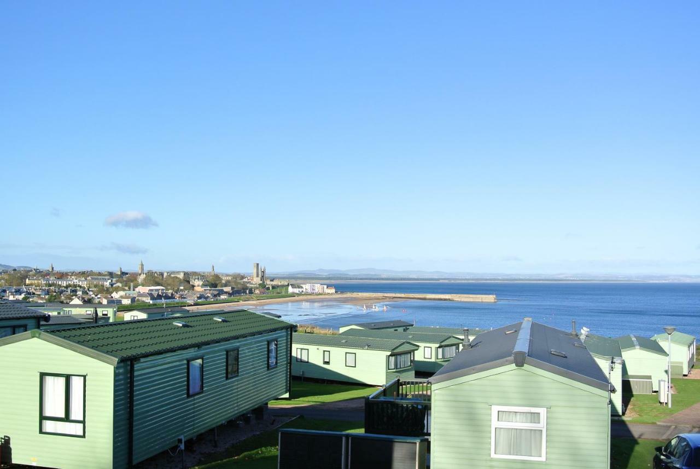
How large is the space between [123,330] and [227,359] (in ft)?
12.0

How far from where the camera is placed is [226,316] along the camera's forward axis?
21.0 m

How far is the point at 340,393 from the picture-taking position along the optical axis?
2838 cm

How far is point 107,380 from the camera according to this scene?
1273cm

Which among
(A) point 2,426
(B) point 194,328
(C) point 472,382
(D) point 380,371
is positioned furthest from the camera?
(D) point 380,371

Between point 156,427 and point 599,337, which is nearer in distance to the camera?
point 156,427

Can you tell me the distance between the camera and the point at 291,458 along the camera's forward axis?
1259cm

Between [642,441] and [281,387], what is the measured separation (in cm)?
1287

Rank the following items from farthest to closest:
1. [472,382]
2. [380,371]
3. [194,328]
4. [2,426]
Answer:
[380,371] > [194,328] > [2,426] > [472,382]

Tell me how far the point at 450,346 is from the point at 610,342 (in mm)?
9573

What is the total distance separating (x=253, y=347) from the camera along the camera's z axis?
1970 cm

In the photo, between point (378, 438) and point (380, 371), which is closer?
point (378, 438)

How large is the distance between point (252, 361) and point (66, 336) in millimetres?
7401

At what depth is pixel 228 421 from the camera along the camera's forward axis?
18375mm

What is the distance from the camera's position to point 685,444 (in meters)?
12.0

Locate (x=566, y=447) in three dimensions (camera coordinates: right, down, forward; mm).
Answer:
(4136, 4068, 10836)

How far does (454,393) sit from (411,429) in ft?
10.3

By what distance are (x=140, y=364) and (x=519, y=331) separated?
10.1 m

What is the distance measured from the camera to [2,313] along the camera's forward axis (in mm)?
20406

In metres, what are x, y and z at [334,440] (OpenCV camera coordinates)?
(-0.34, 4.47, 12.32)

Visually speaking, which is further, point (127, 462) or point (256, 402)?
point (256, 402)

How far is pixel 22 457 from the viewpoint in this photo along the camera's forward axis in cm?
1330

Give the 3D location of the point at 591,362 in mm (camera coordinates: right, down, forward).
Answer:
(5820, 3065, 13664)
